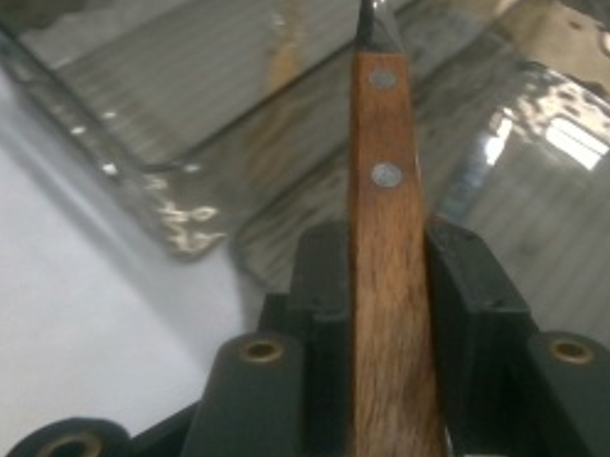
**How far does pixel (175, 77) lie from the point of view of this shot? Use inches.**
12.3 in

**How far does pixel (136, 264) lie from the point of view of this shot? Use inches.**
10.0 in

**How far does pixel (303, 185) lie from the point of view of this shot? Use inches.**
7.6 in

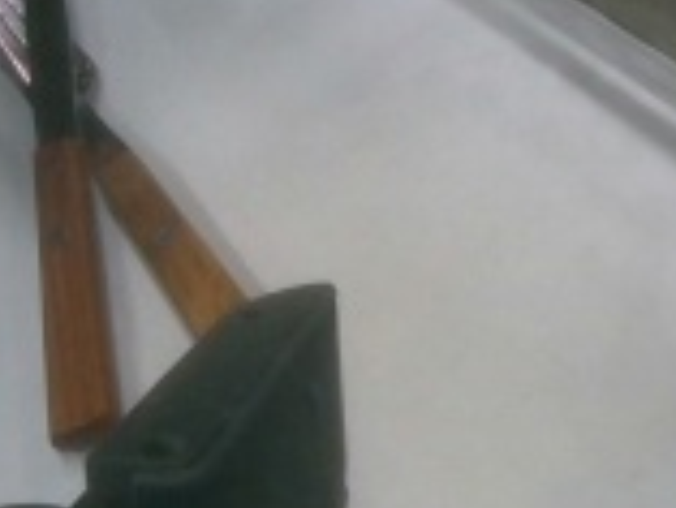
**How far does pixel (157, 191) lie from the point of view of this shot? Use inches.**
10.7 in

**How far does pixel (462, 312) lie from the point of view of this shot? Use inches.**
8.9 in

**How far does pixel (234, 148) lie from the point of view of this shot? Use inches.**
11.3 in

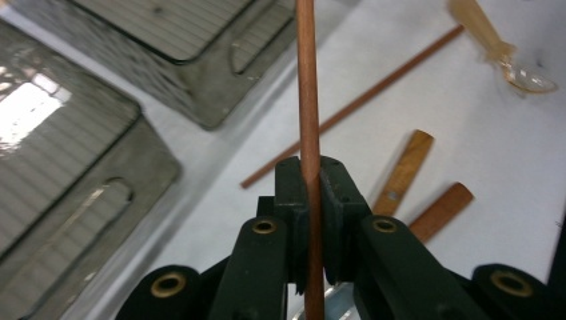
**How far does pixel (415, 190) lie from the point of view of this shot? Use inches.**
8.2 in

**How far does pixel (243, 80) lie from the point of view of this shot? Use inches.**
8.6 in

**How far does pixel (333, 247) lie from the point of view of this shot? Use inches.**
3.1 in

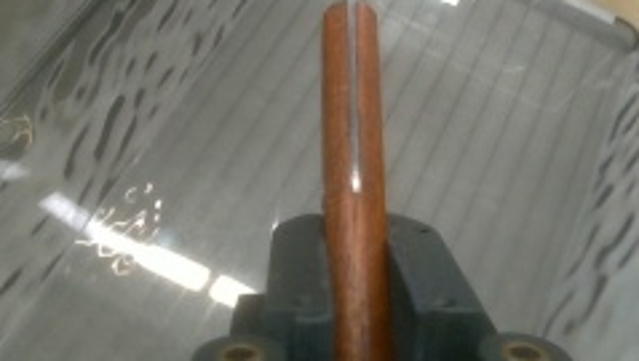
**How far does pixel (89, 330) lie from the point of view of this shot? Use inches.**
6.8 in

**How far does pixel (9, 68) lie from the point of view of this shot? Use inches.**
6.7 in

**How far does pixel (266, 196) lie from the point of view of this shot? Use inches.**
7.9 in

